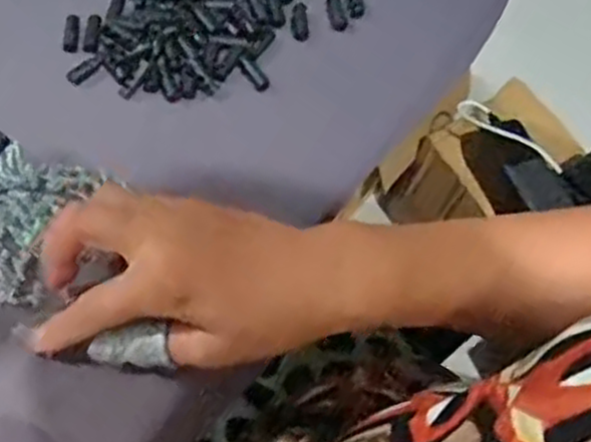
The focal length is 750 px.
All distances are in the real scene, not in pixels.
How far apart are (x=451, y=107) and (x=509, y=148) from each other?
0.454ft

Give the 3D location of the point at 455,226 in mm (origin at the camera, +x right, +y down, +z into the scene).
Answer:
(76, 3, 369)

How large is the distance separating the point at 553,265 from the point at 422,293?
65 millimetres

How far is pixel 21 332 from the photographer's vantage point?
37.3 centimetres

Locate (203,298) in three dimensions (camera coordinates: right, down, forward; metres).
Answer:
(-0.041, 0.035, 0.329)

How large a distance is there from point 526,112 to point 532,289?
597mm

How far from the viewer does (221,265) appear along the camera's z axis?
329mm

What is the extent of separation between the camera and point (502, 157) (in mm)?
865

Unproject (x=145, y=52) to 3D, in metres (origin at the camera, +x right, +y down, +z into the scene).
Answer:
(-0.092, -0.102, 0.460)

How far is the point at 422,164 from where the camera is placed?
3.082ft

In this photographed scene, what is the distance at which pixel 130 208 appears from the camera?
1.165 ft

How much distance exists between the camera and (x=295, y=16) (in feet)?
1.639

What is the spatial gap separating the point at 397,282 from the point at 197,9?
0.242 meters

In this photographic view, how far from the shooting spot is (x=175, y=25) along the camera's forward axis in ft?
1.572

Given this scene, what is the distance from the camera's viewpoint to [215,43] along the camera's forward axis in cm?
47.8

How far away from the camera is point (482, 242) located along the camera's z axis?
0.364m

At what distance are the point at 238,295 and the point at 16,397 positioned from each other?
5.06 inches
